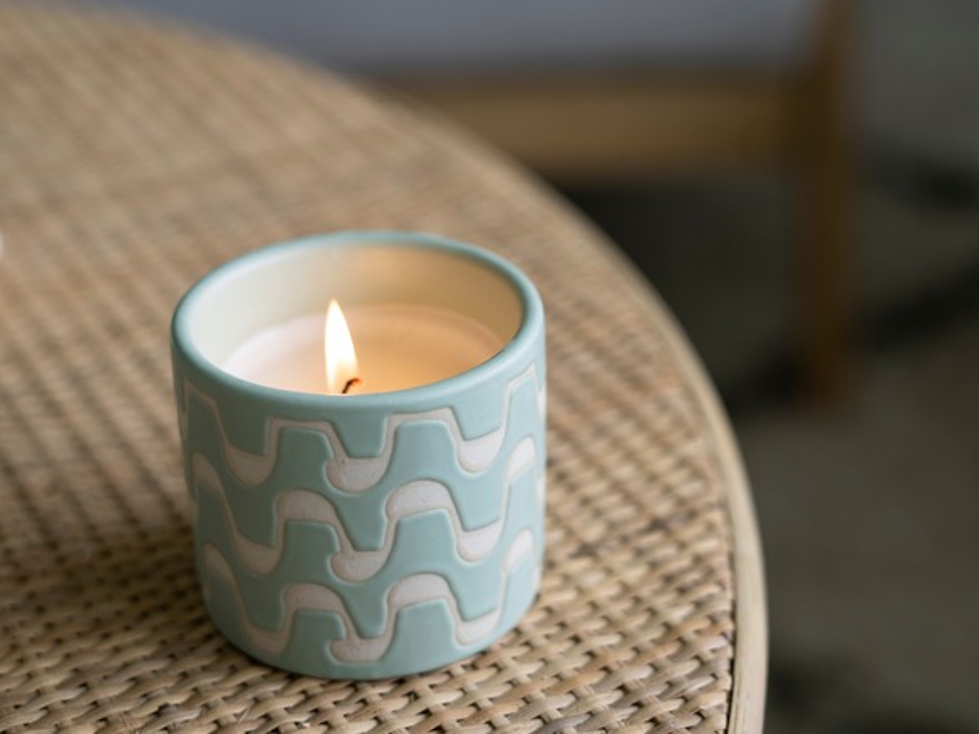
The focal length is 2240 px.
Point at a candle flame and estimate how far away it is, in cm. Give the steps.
Pixel: (339, 352)
Edge pixels: (334, 299), (344, 392)
Apparent size = √((344 - 334)² + (392 - 299)²) = 94 px
Physical size ≈ 2.2 cm
Distance = focal length · physical size / apparent size = 2240 · 2.2 / 94 = 52.4 cm
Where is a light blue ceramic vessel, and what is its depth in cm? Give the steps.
Pixel: (364, 466)
Edge pixels: (347, 235), (381, 677)
Apparent size = √((381 - 347)² + (677 - 235)²) = 443 px
Physical size ≈ 9.9 cm
Distance = focal length · physical size / apparent size = 2240 · 9.9 / 443 = 50.1 cm
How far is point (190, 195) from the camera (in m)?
0.72
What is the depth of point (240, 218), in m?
0.71
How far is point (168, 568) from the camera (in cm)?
55.1
